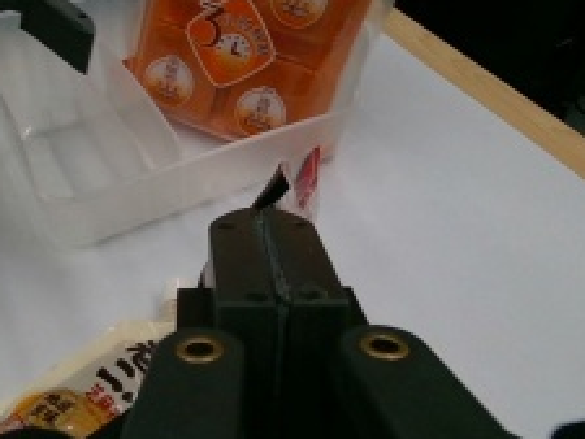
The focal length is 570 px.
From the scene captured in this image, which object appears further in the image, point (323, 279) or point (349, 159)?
point (349, 159)

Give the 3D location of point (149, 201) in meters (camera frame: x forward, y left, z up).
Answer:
(0.329, 0.086, 0.011)

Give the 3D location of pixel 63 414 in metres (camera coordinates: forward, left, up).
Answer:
(0.246, 0.105, -0.090)

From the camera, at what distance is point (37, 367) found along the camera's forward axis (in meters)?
0.275

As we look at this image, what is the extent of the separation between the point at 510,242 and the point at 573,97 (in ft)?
5.039

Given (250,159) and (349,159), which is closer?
(250,159)

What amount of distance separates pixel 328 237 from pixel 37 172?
7.93 inches

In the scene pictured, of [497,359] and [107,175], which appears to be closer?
[497,359]

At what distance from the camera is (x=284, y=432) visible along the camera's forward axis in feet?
0.264

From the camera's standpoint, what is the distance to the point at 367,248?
1.206 ft

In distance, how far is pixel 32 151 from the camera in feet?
1.244

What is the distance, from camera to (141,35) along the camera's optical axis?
0.384 meters

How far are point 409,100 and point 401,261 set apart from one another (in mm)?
180

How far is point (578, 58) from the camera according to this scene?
1.599m

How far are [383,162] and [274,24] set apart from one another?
131 mm

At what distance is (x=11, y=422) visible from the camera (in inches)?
9.61

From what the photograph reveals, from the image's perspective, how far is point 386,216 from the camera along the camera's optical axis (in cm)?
39.0

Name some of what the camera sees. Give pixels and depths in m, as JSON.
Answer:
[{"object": "tray", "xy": [89, 149], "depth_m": 0.388}]
